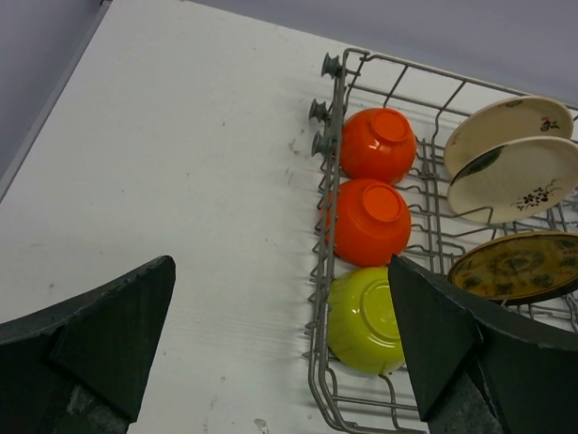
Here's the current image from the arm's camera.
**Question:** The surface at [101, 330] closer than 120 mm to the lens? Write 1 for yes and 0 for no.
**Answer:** 1

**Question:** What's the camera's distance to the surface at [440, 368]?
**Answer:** Approximately 99 mm

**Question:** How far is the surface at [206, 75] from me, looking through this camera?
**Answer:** Approximately 519 mm

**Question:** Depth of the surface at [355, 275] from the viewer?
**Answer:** Approximately 374 mm

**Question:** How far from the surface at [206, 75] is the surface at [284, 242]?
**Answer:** Approximately 270 mm

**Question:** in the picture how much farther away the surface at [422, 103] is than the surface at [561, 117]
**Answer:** Approximately 98 mm

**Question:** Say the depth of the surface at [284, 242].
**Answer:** Approximately 429 mm

